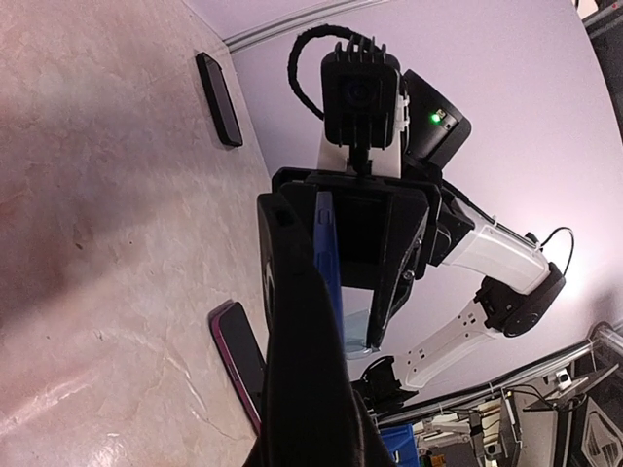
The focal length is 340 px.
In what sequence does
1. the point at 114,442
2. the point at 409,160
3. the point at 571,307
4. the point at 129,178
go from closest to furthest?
the point at 114,442 < the point at 129,178 < the point at 409,160 < the point at 571,307

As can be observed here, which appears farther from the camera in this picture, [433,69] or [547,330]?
[547,330]

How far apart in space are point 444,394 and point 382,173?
83.0 cm

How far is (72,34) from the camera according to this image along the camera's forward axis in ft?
0.596

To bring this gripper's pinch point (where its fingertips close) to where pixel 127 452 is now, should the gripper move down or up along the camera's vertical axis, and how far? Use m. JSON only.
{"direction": "down", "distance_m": 0.068}

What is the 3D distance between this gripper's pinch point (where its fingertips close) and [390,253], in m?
0.076

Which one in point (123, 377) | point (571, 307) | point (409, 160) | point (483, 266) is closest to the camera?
point (123, 377)

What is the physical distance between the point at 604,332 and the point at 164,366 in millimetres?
1061

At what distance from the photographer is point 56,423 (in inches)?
4.30

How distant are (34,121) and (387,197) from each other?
0.204m

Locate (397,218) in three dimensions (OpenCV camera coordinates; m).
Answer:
(0.041, -0.008, 0.161)

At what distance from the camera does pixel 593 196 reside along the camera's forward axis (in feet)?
2.267

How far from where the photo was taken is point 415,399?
2.709 feet

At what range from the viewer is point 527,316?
42.3 centimetres

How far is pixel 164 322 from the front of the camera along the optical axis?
0.224 metres

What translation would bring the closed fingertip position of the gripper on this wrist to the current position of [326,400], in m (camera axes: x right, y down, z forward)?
(0.002, -0.017, -0.030)

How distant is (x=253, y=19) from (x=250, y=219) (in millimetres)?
489

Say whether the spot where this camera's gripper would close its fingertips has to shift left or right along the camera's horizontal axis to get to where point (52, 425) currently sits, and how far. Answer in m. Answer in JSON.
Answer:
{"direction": "left", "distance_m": 0.118}

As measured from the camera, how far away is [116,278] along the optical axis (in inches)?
7.44

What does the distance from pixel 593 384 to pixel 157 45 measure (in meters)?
1.131

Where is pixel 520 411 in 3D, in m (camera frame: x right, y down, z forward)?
(0.529, 0.451, 0.686)

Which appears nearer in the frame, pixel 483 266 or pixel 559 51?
pixel 483 266

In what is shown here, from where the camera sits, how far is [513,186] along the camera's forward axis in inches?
28.25

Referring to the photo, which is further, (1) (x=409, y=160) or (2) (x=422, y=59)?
(2) (x=422, y=59)

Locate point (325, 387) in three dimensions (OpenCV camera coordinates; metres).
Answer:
(0.003, 0.032, 0.066)

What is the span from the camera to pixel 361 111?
0.508 ft

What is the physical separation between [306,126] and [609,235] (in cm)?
86.9
